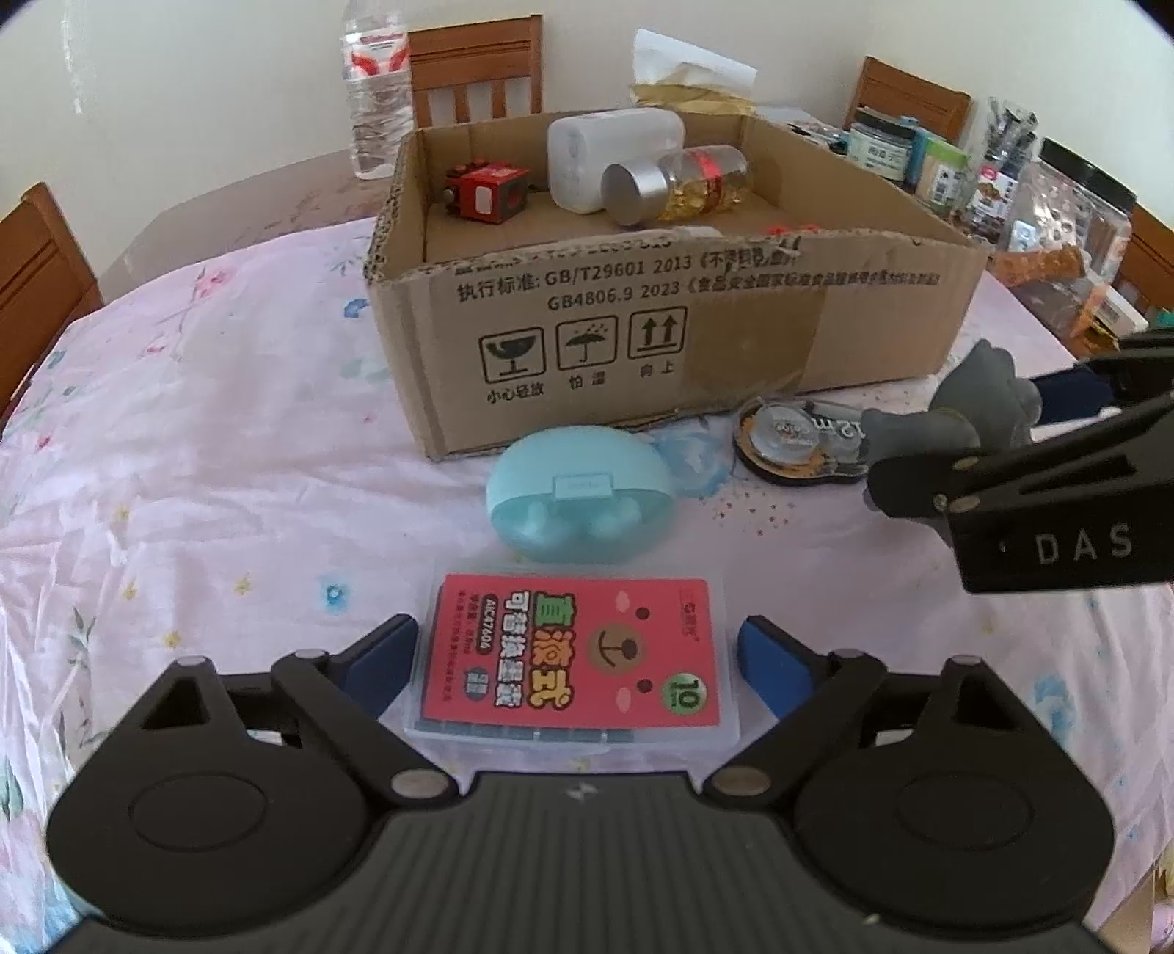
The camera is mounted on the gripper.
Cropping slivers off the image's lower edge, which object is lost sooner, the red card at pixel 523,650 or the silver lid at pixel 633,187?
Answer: the red card
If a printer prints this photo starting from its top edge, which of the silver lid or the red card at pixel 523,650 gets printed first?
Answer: the silver lid
